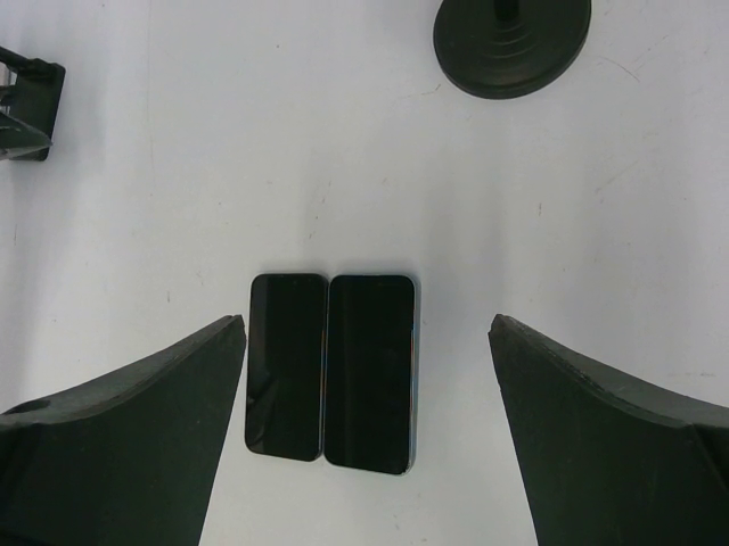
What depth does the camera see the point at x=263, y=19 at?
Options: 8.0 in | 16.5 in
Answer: 16.5 in
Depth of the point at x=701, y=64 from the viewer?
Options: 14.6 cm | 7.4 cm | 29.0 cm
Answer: 29.0 cm
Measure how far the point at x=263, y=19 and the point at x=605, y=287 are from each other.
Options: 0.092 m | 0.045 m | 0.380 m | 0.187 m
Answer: 0.380 m
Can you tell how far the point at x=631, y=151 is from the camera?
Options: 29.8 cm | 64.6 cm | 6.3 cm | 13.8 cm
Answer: 29.8 cm
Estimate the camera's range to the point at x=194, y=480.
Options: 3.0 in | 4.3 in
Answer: 4.3 in
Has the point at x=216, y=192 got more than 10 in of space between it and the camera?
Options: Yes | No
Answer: Yes
